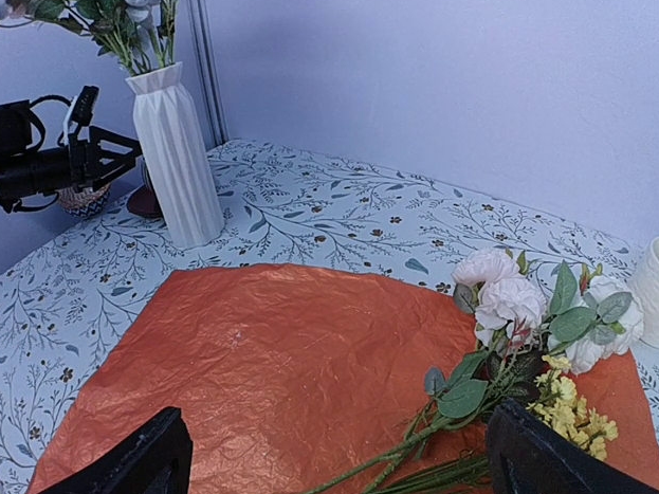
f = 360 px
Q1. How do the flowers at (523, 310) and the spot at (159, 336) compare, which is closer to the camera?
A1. flowers at (523, 310)

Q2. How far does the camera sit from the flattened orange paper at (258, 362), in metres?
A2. 0.296

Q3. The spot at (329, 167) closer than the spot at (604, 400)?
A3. no

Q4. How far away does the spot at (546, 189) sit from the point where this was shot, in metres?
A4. 0.461

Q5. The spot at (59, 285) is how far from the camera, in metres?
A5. 0.426

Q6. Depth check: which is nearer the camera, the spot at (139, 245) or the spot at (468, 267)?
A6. spot at (468, 267)

